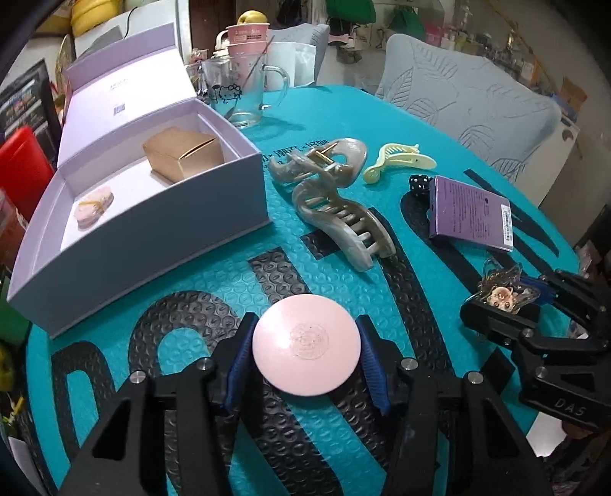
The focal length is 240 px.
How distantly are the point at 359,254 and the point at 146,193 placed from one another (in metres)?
0.21

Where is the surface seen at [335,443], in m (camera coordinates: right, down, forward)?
(0.015, 0.090, 0.087)

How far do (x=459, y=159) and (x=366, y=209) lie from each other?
0.24 meters

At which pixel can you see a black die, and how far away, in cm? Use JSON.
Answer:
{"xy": [419, 182], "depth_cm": 18.6}

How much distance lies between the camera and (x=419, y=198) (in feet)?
0.63

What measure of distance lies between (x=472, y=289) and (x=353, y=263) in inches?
3.81

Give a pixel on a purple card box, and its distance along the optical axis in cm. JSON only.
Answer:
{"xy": [469, 217], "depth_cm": 15.3}

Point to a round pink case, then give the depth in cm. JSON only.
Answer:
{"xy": [307, 358], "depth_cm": 9.4}

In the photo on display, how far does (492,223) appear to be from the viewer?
151mm

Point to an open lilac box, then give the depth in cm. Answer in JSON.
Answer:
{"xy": [160, 228], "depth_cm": 11.8}

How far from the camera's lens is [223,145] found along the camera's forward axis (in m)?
0.19

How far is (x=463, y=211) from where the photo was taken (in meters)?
0.15

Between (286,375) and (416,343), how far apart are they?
78 millimetres

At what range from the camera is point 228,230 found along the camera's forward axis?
0.497ft

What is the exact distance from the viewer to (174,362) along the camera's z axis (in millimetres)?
108

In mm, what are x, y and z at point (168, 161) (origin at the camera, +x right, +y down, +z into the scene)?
(-120, -86, 171)

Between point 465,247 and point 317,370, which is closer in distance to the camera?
point 317,370

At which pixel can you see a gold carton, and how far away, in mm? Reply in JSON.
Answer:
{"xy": [183, 158], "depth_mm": 160}

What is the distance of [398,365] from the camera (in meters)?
0.07

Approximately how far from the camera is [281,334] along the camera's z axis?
100 mm

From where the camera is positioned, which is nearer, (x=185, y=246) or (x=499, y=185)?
(x=185, y=246)

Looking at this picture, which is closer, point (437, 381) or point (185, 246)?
point (437, 381)

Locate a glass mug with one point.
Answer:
[239,93]
